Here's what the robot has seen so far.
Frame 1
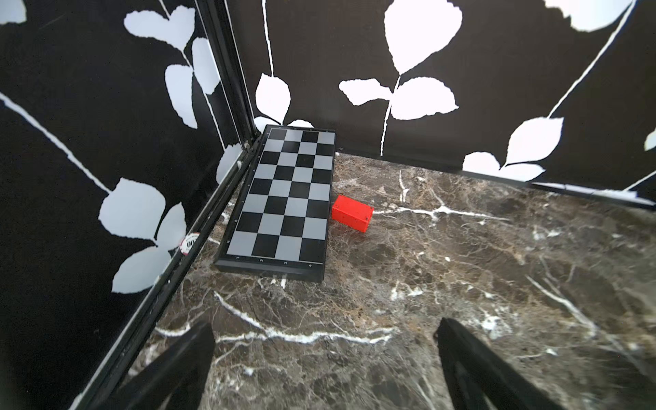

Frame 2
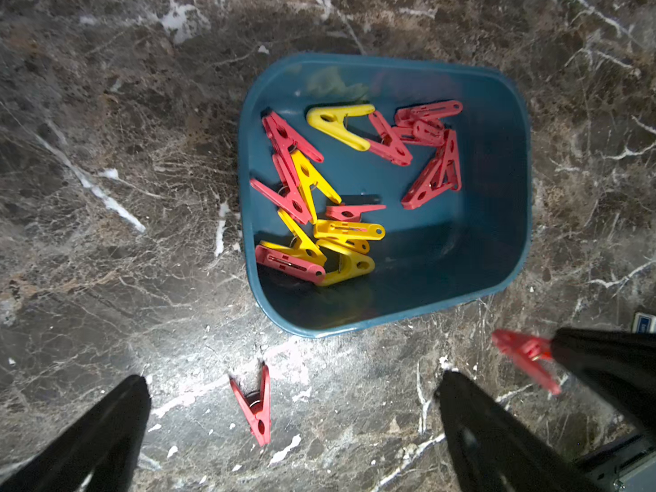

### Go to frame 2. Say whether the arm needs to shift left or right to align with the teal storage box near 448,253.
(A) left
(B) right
B

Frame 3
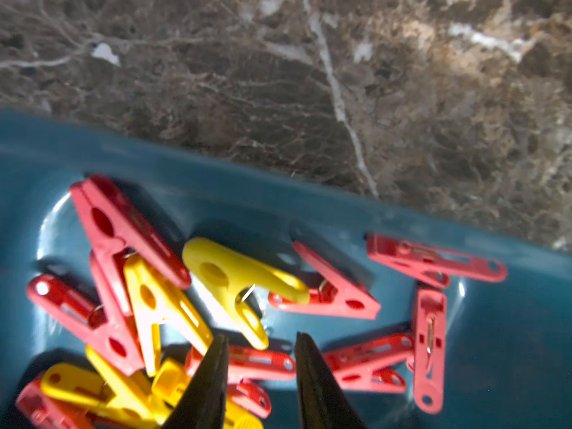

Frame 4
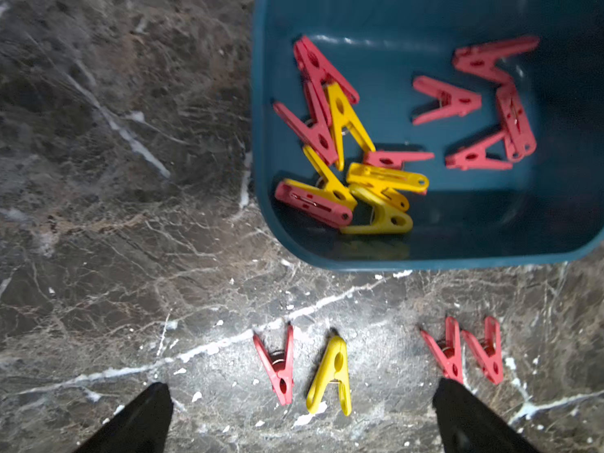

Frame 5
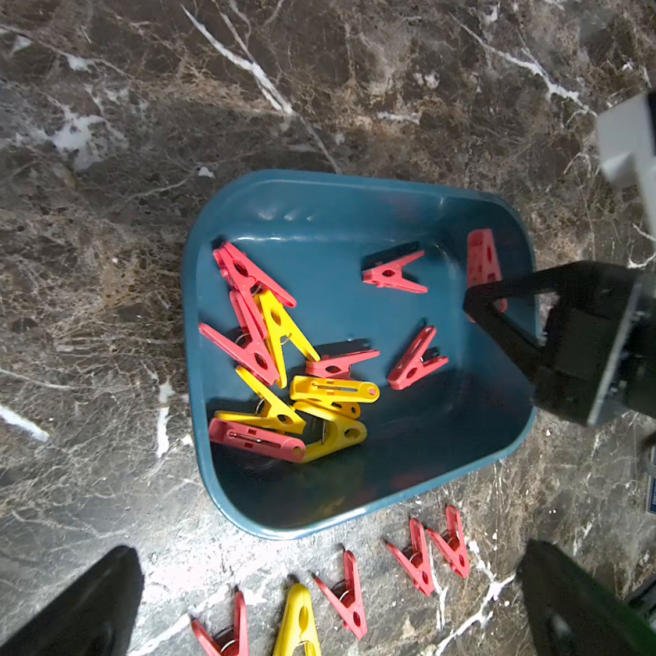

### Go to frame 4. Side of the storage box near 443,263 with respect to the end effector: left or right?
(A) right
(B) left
A

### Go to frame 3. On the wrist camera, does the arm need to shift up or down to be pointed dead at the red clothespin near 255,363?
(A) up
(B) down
B

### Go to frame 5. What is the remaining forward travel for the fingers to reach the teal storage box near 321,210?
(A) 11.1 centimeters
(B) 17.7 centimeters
B

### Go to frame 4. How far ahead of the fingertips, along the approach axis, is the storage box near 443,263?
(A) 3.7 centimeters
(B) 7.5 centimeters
B

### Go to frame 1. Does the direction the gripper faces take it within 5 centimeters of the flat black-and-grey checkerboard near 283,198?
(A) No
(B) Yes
A

